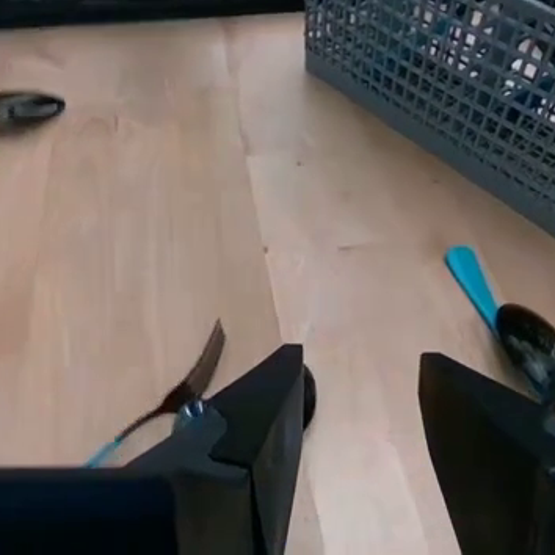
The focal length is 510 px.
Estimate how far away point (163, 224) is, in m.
0.34
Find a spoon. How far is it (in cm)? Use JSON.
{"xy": [18, 110], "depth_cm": 38.1}
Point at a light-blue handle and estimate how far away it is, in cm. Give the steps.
Location: (463, 264)
Edges: (453, 246), (495, 319)
Span in the image = sqrt((495 - 453)**2 + (319 - 246)**2) = 84 px
True span ~ 5.5 cm
Distance = focal length * true span / span in the image = 510 * 5.5 / 84 = 33.4 cm
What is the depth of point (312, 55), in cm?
43.4
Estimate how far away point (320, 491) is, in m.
0.24
